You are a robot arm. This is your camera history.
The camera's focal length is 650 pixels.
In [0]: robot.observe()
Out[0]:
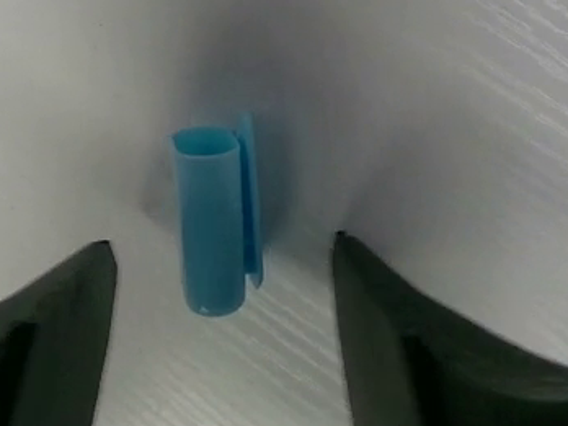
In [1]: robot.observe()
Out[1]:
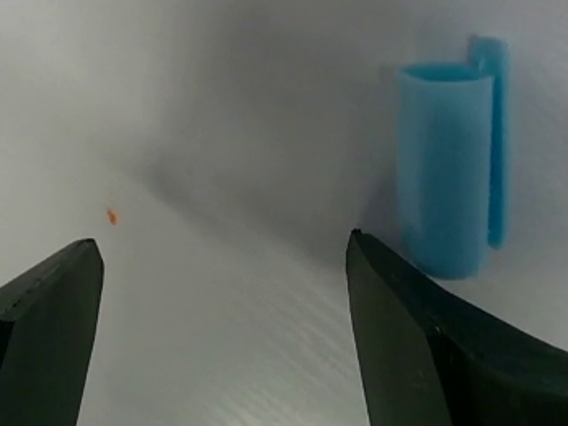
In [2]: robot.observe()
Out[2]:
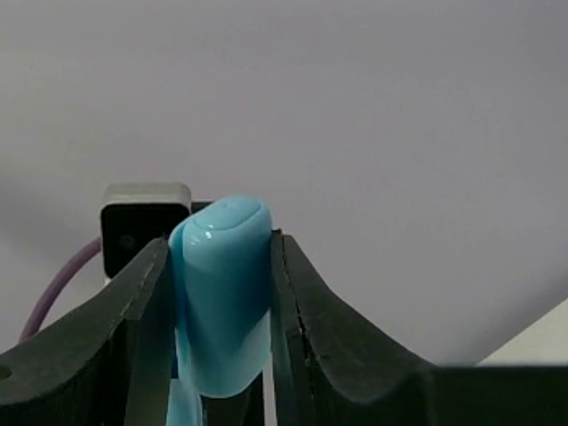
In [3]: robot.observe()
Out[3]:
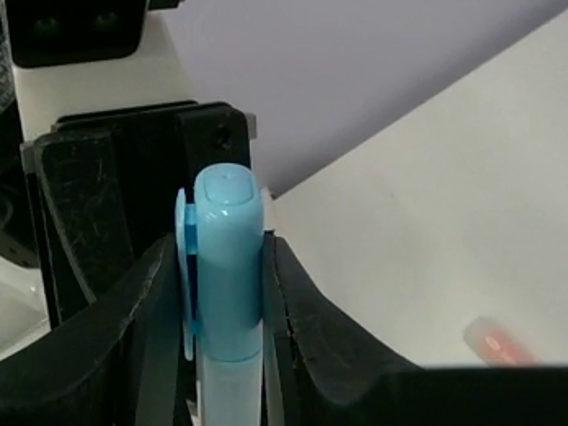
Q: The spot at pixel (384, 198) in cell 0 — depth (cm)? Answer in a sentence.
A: The spot at pixel (384, 198) in cell 0 is at a depth of 14.3 centimetres.
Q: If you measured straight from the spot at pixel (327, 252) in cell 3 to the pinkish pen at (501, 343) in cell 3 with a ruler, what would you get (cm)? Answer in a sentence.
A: The distance from the spot at pixel (327, 252) in cell 3 to the pinkish pen at (501, 343) in cell 3 is 19.8 centimetres.
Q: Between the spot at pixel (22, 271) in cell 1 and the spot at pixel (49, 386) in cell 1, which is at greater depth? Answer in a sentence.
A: Comparing how far the spot at pixel (22, 271) in cell 1 and the spot at pixel (49, 386) in cell 1 are from the camera, the farther is the spot at pixel (22, 271) in cell 1.
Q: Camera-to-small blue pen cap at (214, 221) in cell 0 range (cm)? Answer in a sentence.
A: The range from the camera to the small blue pen cap at (214, 221) in cell 0 is 13.8 centimetres.
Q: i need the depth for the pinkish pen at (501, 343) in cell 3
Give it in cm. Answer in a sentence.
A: Measured from the camera, the pinkish pen at (501, 343) in cell 3 is 46.5 centimetres away.
